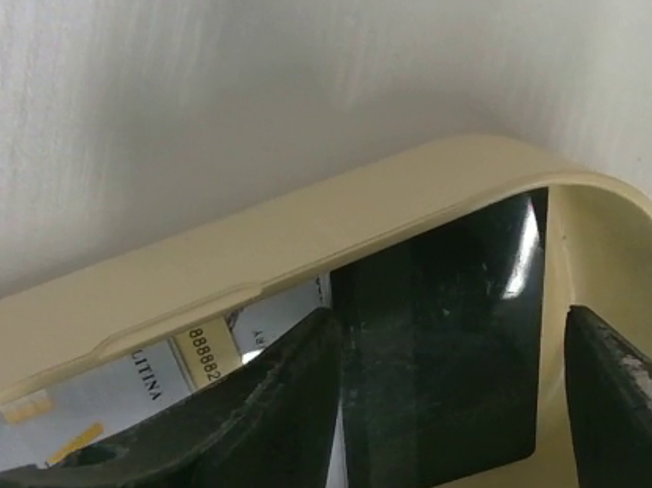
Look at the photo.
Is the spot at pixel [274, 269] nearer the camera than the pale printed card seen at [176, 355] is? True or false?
True
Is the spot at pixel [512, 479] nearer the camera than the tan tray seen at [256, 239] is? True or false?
False
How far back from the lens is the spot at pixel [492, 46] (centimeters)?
Around 15.0 cm
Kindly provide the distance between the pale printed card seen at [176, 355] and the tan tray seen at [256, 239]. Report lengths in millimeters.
Around 34 mm
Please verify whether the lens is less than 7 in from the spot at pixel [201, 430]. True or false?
True
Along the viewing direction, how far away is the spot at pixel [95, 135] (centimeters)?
Around 13.8 cm
